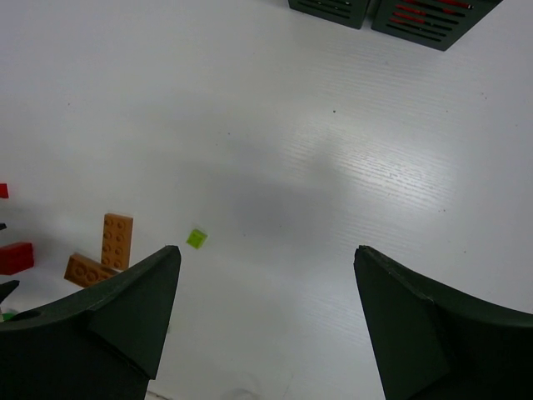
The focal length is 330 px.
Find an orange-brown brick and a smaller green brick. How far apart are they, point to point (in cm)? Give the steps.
Orange-brown brick: at (117, 225), depth ≈ 37.4 cm
Smaller green brick: at (196, 237), depth ≈ 36.4 cm
Difference in the image plane ≈ 9.5 cm
Depth difference = 37.4 - 36.4 = 1.0 cm
Straight-line distance = √(difference in the image plane² + depth difference²) = √(9.5² + 1.0²) = 9.6 cm
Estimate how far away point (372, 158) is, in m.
0.33
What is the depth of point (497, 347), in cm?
5.7
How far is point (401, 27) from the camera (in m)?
0.29
